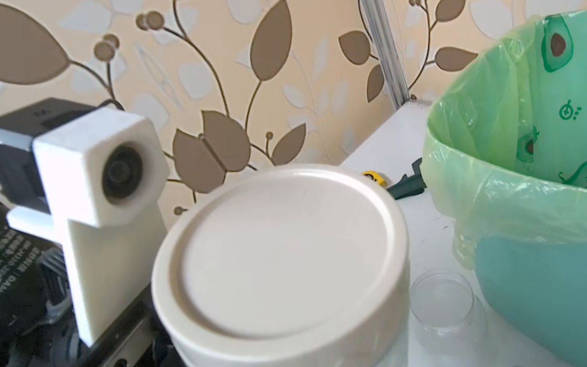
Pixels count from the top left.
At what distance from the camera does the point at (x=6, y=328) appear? Around 7.2 inches.
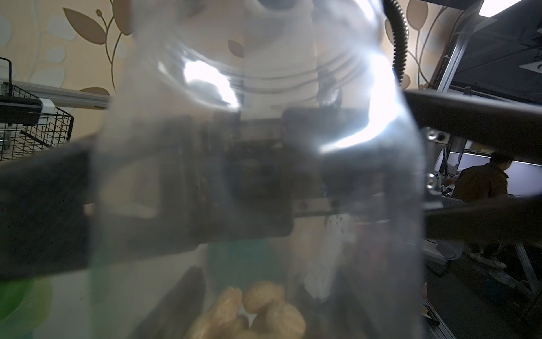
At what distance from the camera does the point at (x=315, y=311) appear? Around 3.0 inches.
